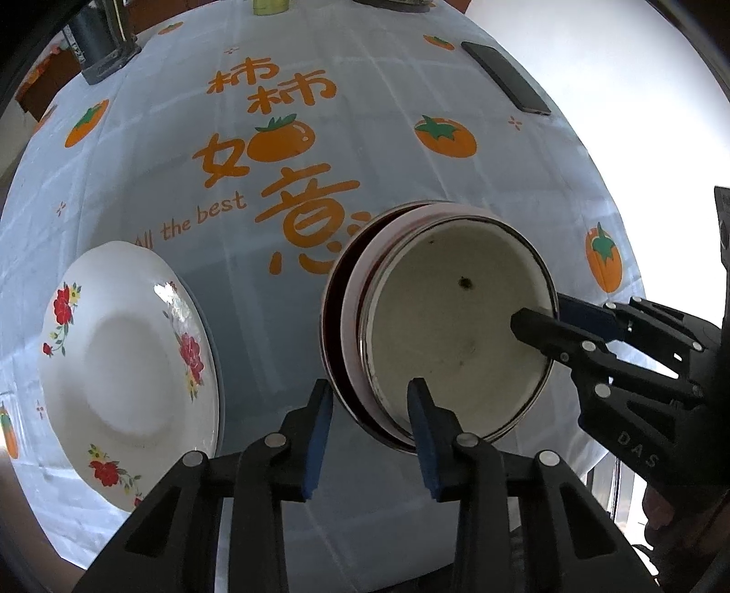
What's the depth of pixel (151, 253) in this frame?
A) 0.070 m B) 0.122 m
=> B) 0.122 m
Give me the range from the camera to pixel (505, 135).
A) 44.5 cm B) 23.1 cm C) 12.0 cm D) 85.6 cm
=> B) 23.1 cm
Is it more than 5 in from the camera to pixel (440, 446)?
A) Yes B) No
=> B) No
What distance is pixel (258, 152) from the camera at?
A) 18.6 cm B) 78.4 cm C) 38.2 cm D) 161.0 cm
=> A) 18.6 cm
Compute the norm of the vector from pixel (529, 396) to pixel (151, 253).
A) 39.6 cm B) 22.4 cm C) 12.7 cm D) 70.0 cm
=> B) 22.4 cm
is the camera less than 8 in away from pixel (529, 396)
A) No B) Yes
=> B) Yes
